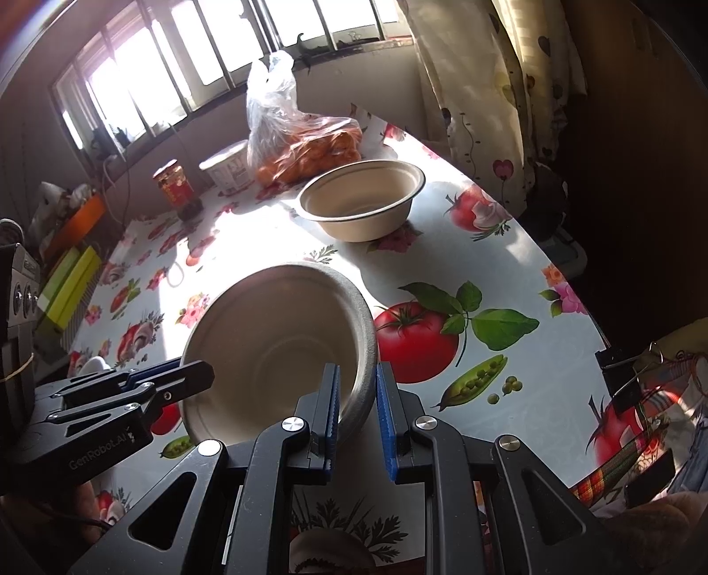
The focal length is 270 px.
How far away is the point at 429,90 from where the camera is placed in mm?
522

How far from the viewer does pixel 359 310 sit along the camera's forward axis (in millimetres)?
140

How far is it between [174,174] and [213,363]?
1.602 feet

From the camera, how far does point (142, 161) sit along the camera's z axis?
1.790 feet

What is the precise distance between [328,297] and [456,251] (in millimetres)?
135

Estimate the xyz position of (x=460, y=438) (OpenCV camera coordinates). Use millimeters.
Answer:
(32, 41, 69)

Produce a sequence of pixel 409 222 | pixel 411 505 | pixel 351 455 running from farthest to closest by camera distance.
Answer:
pixel 409 222 → pixel 351 455 → pixel 411 505

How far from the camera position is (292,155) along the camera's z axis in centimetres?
40.2

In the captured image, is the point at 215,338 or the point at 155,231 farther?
the point at 155,231

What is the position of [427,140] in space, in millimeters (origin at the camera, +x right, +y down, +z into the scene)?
(211, -456, 659)

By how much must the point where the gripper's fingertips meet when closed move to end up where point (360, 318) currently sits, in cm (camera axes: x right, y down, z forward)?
(0.2, -2.7, 1.0)

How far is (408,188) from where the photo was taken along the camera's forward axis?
0.26 m

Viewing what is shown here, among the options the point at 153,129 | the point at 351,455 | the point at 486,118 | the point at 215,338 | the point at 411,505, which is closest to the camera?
the point at 411,505

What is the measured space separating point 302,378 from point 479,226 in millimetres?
214

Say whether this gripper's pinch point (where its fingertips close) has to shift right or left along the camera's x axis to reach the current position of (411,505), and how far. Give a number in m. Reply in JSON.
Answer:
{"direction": "right", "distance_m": 0.032}

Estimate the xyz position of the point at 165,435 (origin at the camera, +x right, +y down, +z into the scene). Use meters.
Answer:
(-0.178, 0.128, 0.189)

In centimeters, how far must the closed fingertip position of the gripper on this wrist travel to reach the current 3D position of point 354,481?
7.4

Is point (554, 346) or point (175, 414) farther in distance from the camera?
point (175, 414)

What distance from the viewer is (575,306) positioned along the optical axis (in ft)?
0.53

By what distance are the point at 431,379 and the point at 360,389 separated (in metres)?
0.07

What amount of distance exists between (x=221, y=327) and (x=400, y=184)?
22.8cm

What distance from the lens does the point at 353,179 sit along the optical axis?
0.30 metres

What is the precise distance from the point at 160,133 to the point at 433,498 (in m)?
0.91

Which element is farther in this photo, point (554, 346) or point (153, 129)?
point (153, 129)

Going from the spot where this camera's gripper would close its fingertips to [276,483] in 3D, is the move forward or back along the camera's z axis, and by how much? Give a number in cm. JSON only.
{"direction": "back", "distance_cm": 7.5}

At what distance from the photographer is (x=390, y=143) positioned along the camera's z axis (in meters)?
0.41

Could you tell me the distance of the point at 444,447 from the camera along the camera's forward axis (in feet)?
0.22
